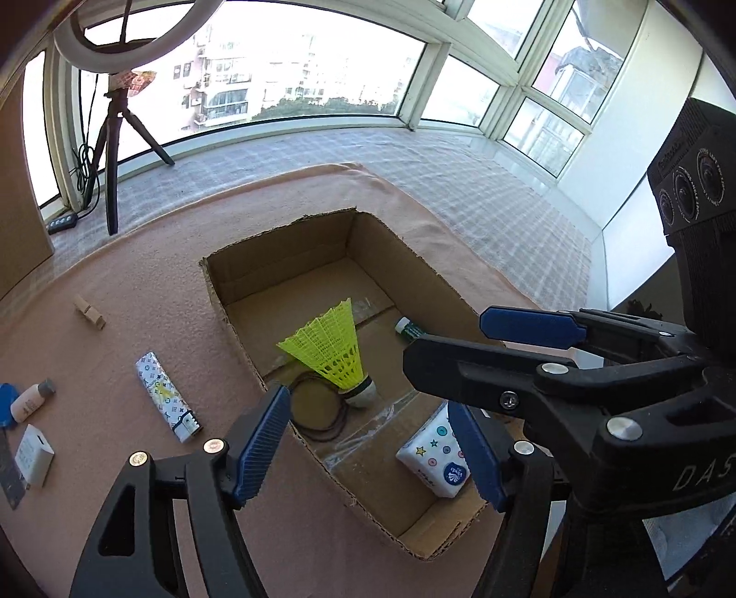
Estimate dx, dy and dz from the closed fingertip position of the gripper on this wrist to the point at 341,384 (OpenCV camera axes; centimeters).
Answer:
(-2.1, 1.6, 7.2)

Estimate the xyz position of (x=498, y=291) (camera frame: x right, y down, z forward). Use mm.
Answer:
(174, -31, 359)

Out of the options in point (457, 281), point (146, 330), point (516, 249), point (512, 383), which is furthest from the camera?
point (516, 249)

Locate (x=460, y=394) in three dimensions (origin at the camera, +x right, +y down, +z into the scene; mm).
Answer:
(24, 21, 71)

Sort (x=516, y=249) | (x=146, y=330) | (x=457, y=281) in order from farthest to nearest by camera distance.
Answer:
(x=516, y=249)
(x=457, y=281)
(x=146, y=330)

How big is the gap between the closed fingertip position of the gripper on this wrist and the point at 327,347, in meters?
0.080

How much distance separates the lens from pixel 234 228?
30.1 centimetres

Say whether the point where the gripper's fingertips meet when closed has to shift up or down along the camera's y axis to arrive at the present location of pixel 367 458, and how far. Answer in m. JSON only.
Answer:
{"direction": "down", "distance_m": 0.068}

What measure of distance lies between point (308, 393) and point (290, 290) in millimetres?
98

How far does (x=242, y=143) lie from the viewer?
0.448m

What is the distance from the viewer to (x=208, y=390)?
19.4 centimetres

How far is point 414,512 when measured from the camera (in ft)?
0.558

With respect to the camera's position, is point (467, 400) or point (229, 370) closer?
point (467, 400)

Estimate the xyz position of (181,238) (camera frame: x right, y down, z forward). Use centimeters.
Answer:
(-21.8, -8.7, 27.0)

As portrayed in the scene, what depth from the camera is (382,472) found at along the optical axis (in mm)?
182

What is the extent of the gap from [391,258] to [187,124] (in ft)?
1.596

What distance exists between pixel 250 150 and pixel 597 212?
1497 mm

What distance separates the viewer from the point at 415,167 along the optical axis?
0.558 metres

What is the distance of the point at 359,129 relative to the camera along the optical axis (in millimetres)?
639

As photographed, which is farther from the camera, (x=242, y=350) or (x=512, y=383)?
(x=242, y=350)

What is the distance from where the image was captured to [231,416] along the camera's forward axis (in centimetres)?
18.9

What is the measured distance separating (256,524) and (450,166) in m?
0.768

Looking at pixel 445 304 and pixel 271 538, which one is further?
pixel 445 304

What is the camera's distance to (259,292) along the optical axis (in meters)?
0.240

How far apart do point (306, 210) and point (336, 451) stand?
295mm

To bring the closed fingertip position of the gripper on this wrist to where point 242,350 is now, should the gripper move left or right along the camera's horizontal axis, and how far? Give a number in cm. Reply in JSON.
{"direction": "left", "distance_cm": 7.8}

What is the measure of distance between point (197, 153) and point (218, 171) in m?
0.103
